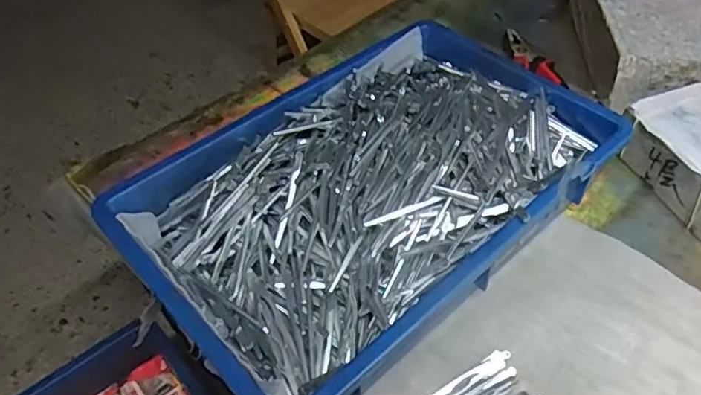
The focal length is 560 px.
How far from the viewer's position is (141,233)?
1.642ft

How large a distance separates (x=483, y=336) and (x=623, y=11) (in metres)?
0.417

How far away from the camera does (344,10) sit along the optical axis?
1.229 meters

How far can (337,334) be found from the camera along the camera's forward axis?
1.484ft

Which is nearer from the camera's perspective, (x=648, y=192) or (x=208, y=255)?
(x=208, y=255)

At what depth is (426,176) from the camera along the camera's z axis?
1.616 feet

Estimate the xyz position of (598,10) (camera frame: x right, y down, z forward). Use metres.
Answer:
(0.290, -0.219, 0.640)

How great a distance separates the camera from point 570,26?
0.732 metres

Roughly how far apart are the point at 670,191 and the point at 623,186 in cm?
4.4

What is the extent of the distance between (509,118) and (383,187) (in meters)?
0.138

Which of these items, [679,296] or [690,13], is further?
[690,13]

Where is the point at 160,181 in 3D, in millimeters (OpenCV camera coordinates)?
(-170, -14, 518)

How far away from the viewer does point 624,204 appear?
543 millimetres

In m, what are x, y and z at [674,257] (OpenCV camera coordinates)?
(0.302, 0.056, 0.499)

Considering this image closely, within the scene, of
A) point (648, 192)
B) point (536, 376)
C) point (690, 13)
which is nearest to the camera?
point (536, 376)

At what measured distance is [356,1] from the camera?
4.049 ft

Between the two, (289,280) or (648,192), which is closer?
(289,280)

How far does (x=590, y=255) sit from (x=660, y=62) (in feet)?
0.759

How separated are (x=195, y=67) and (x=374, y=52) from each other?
100.5 cm

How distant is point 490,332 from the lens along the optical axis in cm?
45.9

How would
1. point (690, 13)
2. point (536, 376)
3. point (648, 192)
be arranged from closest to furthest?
1. point (536, 376)
2. point (648, 192)
3. point (690, 13)

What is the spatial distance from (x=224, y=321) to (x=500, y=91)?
35.2 cm

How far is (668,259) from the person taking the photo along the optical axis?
49.9cm
